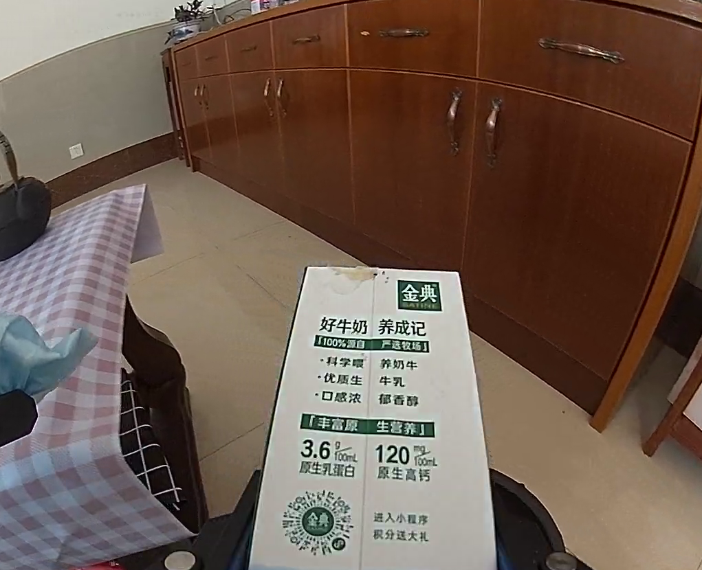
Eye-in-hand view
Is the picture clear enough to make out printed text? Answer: Yes, the larger print in the foreground is readable, though the image looks a little soft and grainy.
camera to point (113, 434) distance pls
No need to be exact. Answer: approx. 205 millimetres
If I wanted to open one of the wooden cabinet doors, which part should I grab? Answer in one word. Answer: Handle
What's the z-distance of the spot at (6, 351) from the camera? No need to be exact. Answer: approx. 114 millimetres
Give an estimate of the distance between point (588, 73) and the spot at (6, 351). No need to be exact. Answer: approx. 694 millimetres
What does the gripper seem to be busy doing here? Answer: It seems to be holding or carrying a white carton with green and black Chinese print through a room.
